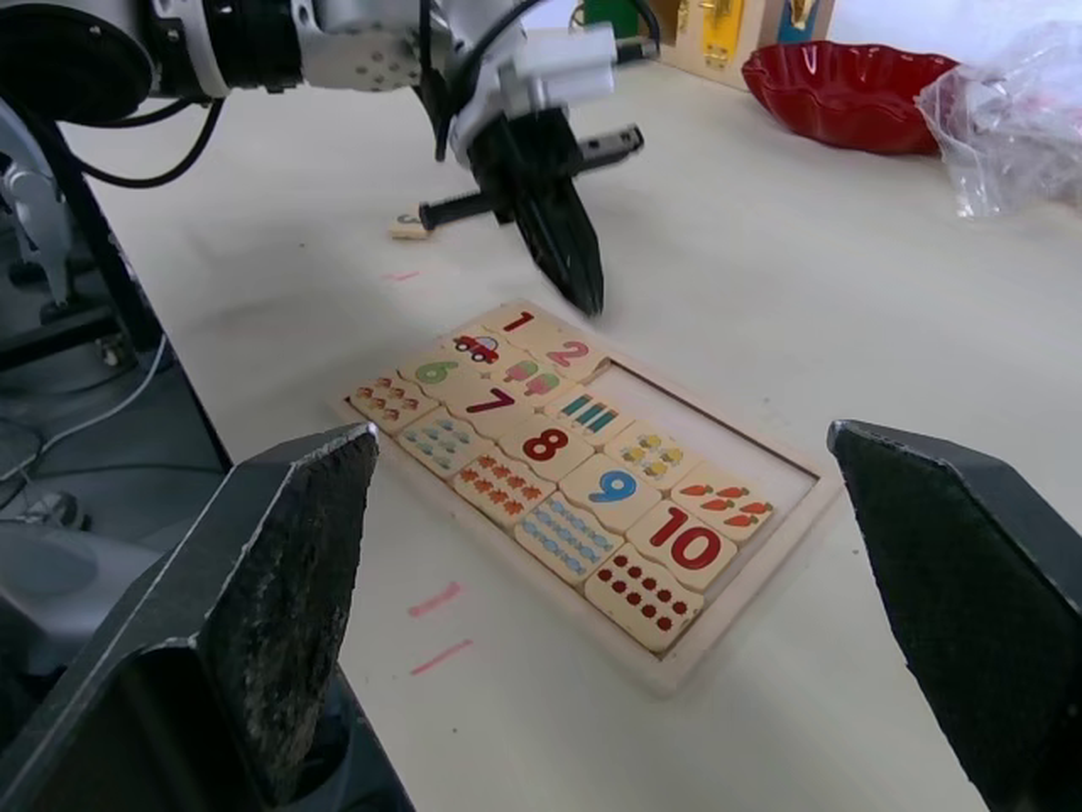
The tile at (633, 591) has a width of 3.5 centimetres.
The segment joining the puzzle board at (648, 515) and the tile at (633, 591) has a length of 3.6 centimetres.
